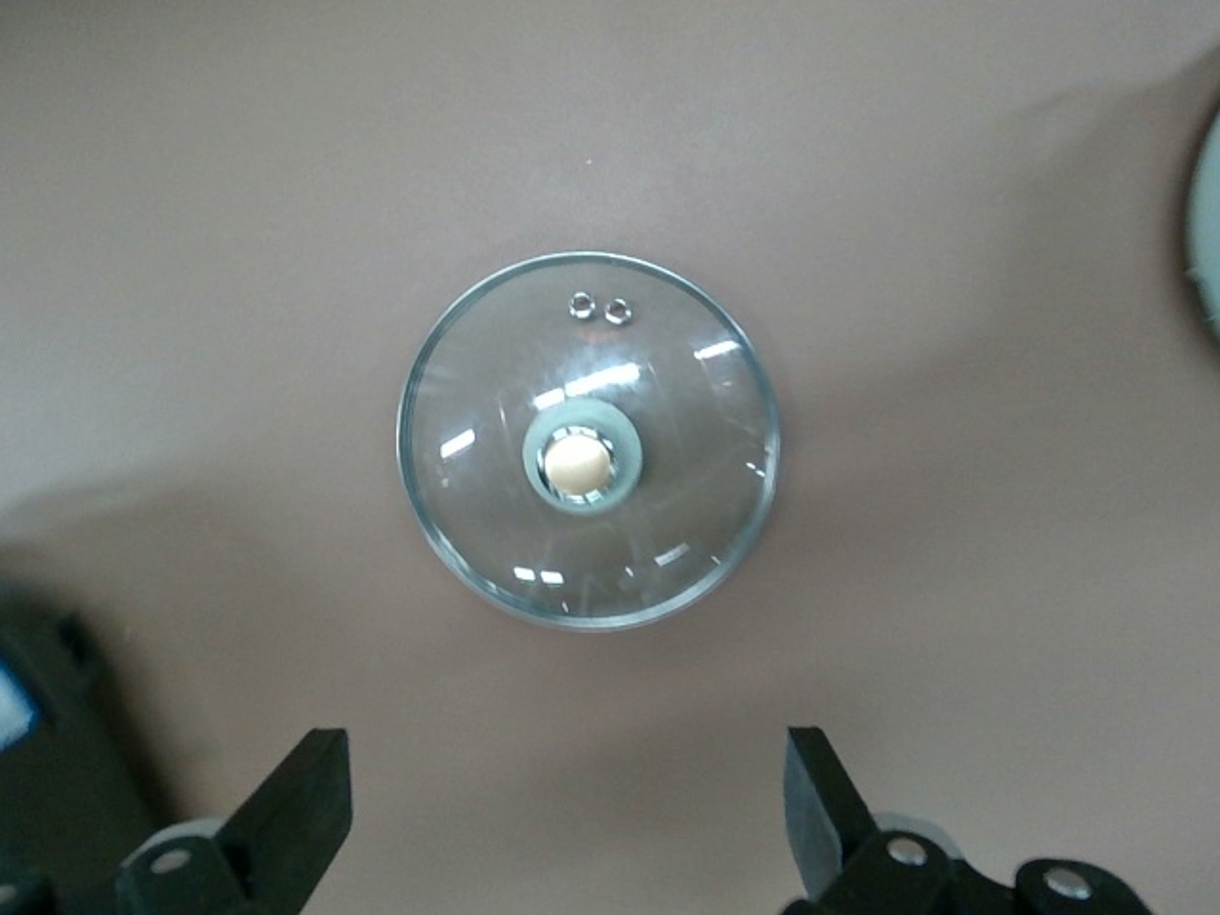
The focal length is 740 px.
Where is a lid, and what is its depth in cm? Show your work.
Pixel: (591, 418)
Edge pixels: (399, 441), (778, 441)
Size in pixels = 778 − 399 = 379 px
Physical size ≈ 23.8 cm
Distance from the camera = focal length × physical size / size in pixels = 740 × 23.8 / 379 = 46.5 cm
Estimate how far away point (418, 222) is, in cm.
44.2
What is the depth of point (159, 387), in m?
0.468
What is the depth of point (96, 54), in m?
0.427
